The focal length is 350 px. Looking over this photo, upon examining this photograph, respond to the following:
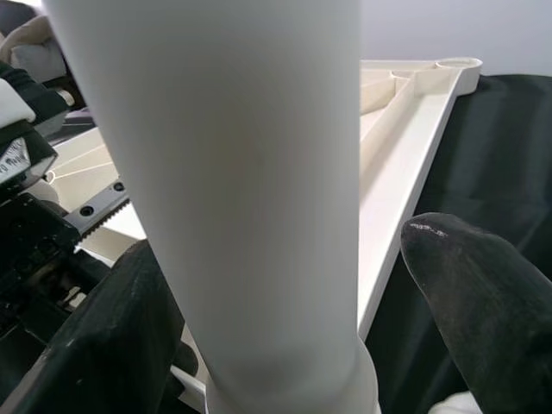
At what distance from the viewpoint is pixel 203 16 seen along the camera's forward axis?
0.137 feet

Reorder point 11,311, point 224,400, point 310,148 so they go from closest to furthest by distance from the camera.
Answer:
1. point 310,148
2. point 224,400
3. point 11,311

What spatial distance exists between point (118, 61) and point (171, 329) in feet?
0.172

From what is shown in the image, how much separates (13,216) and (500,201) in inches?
13.08

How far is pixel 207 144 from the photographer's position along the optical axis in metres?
0.049

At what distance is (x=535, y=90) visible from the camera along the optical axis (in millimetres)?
455

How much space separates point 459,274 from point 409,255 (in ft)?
0.074

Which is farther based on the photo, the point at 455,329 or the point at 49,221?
the point at 49,221

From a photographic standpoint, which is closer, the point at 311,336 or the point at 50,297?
the point at 311,336

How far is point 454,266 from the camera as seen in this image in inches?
2.88

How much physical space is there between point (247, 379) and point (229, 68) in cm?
5.6

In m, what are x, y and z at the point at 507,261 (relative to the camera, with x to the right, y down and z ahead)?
(0.044, 0.011, 0.066)

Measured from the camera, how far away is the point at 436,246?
0.081 metres

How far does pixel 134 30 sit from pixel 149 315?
48 millimetres

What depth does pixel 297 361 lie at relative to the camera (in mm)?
64

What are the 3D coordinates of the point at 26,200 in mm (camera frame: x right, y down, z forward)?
(-104, -1, 144)

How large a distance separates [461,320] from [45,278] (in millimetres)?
160

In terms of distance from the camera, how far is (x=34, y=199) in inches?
5.76

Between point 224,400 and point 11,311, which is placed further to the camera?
point 11,311

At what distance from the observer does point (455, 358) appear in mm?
76

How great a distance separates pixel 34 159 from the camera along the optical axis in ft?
0.360

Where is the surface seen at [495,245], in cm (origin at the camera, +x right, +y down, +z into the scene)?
(4.5, 0.9, 7.0)

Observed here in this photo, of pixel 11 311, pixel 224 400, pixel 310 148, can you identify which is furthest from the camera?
pixel 11 311
